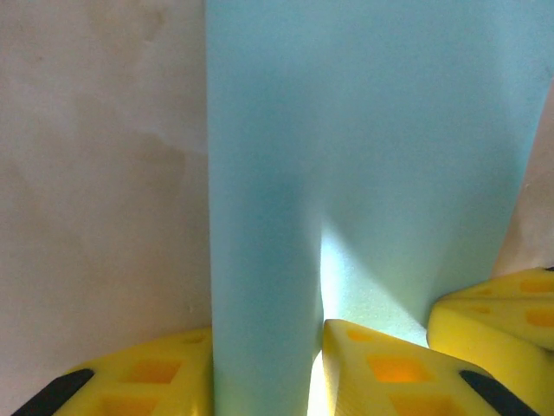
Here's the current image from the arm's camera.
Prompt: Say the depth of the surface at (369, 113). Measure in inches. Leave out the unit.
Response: 3.0

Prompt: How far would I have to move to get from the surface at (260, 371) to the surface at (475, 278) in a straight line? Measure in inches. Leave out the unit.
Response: 2.8

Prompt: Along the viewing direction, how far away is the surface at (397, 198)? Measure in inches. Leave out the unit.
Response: 3.4

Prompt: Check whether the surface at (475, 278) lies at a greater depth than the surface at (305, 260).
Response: Yes.

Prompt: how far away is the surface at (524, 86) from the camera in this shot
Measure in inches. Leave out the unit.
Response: 3.3

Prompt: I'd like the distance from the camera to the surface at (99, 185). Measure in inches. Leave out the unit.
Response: 2.8

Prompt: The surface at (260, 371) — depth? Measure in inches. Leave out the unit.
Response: 3.1

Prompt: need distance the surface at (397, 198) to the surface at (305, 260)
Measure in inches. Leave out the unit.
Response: 1.1

